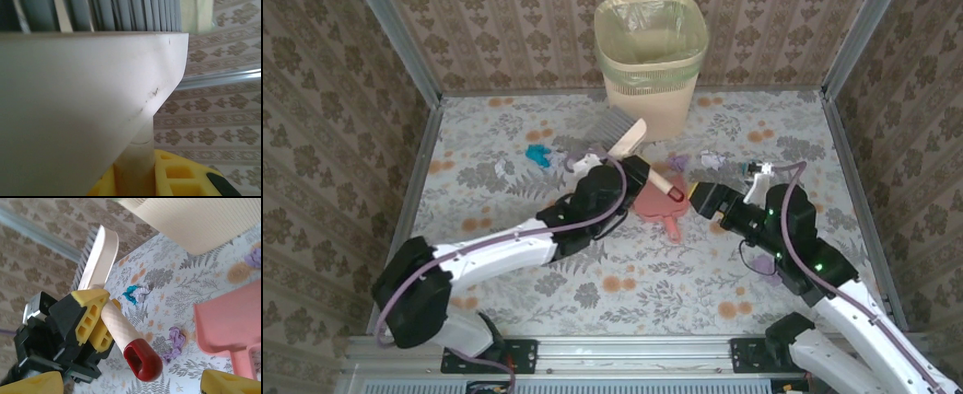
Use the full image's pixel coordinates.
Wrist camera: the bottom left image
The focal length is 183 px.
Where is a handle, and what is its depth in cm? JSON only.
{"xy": [142, 361], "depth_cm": 13.8}
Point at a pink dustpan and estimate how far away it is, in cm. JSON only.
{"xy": [240, 324], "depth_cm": 31.0}
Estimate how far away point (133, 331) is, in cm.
16.3
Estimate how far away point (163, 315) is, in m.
0.471
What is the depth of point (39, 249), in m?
0.820
